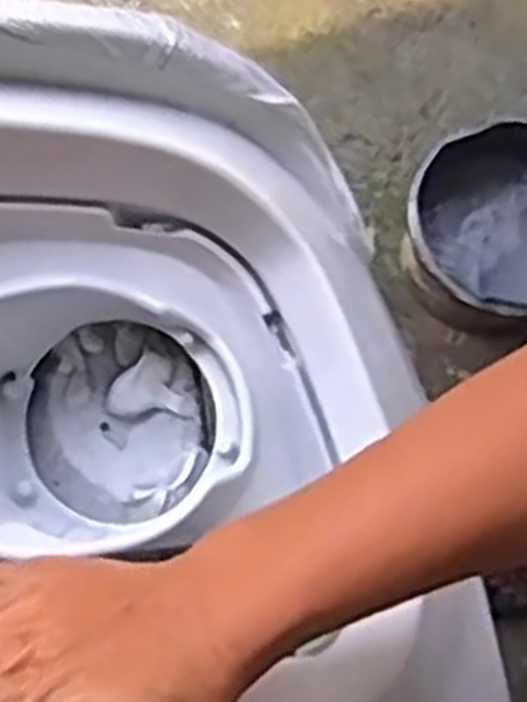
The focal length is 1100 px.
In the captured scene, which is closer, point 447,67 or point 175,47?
point 175,47

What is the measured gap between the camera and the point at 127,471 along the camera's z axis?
0.563 m

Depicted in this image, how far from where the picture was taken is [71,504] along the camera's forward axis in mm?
557

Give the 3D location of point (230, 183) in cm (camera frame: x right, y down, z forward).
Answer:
(-1.6, -8.2, 53.6)

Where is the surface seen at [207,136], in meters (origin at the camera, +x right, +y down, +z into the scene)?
(-0.029, -0.110, 0.560)

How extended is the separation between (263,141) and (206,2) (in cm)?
97.5

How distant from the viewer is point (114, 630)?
1.391 feet

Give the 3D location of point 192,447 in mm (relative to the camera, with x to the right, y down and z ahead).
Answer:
(-37, 49, 567)

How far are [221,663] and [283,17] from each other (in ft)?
4.049

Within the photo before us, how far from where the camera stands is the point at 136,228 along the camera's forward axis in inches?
21.09

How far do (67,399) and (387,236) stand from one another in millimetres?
932

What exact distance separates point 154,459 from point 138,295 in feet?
0.292

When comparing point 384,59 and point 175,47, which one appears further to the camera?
point 384,59

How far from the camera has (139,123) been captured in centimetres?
51.2

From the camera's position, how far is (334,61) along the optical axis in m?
1.496

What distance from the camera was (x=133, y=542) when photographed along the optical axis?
1.634ft

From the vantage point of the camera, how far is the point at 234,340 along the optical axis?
0.564 m

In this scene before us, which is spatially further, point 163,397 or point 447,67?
point 447,67

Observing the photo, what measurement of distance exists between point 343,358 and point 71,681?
22.5 cm

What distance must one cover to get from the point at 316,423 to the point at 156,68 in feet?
0.641

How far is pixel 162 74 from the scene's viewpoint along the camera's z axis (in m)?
0.523
